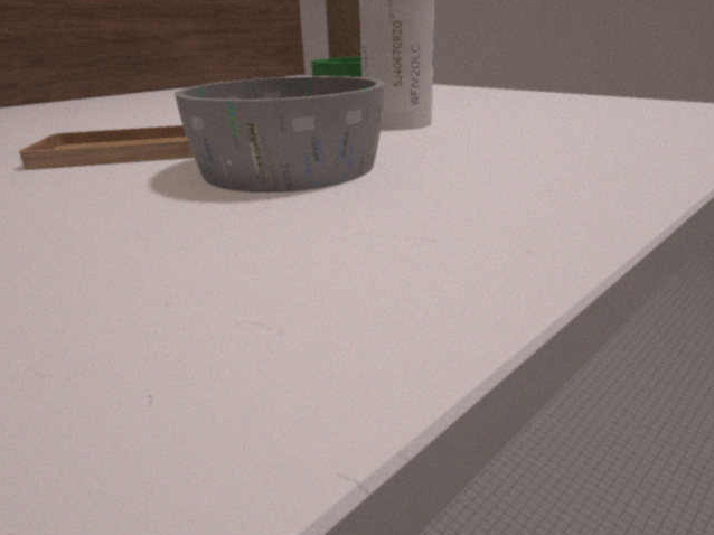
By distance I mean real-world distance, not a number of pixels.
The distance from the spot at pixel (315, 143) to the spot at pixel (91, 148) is 0.176 m.
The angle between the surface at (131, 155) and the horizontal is 90 degrees.
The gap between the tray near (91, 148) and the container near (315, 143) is 0.022 m.
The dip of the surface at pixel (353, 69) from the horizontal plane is 90 degrees.
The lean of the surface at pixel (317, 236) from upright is 90 degrees.
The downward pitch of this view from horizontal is 26 degrees.
